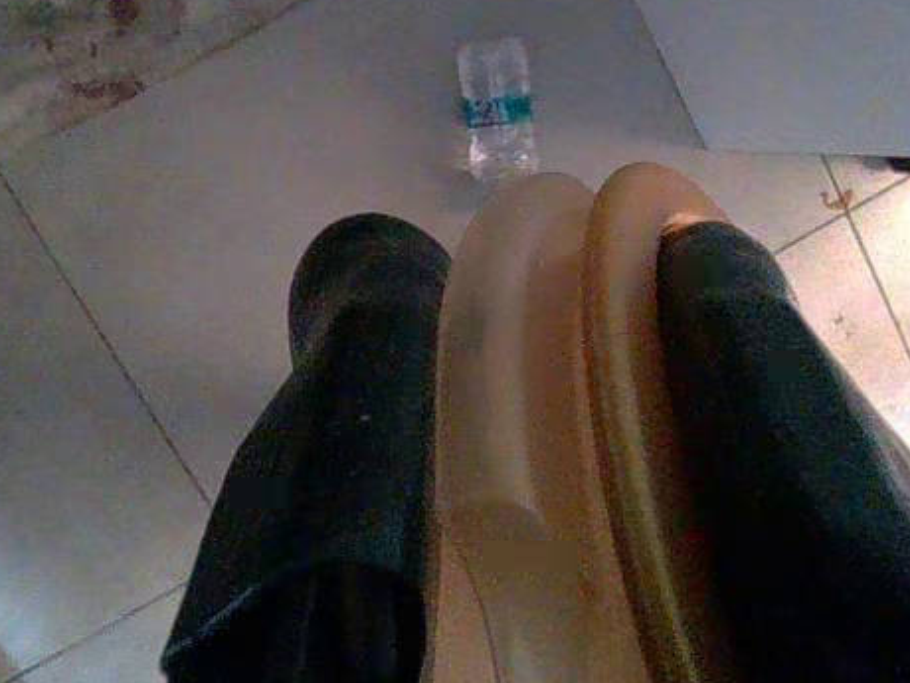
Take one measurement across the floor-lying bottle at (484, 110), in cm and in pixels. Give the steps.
True size ≈ 5.8 cm
Edge pixels: (459, 113), (532, 106)
Apparent size = √((532 - 459)² + (113 - 106)²) = 73 px
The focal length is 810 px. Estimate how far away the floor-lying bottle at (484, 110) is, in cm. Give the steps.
Depth = focal length × true size / apparent size = 810 × 5.8 / 73 = 64.4 cm
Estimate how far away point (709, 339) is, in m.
0.068
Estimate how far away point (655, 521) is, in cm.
6.2
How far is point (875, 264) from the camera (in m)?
0.734
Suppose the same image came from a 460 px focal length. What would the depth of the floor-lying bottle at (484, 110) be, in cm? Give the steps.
Depth = focal length × true size / apparent size = 460 × 5.8 / 73 = 36.5 cm
